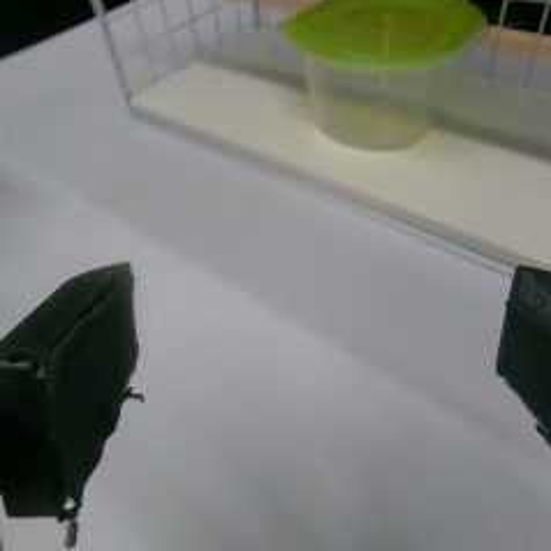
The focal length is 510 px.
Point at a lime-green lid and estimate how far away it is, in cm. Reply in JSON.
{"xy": [364, 31], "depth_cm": 28.1}
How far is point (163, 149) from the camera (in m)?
0.357
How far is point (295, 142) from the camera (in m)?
0.320
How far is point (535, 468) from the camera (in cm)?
18.1
